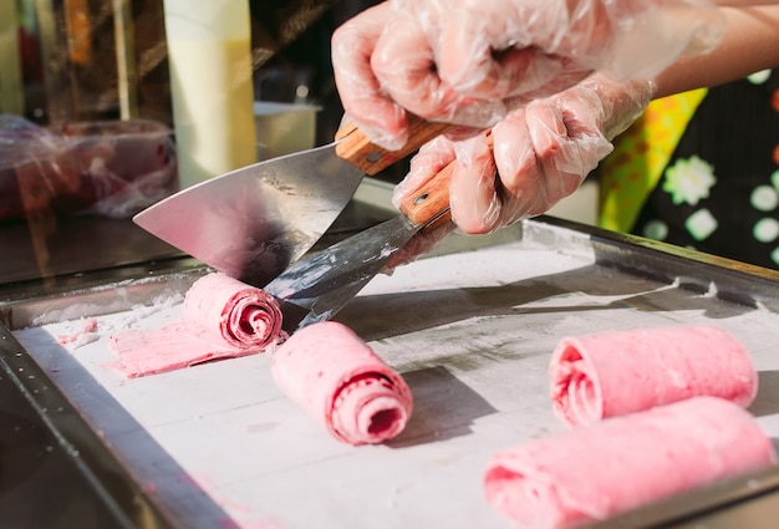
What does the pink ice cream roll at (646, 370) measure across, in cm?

2.9 centimeters or so.

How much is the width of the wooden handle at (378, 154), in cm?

My estimate is 2.3 centimeters.

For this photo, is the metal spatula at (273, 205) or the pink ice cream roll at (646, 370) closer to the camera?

The closer one is the pink ice cream roll.

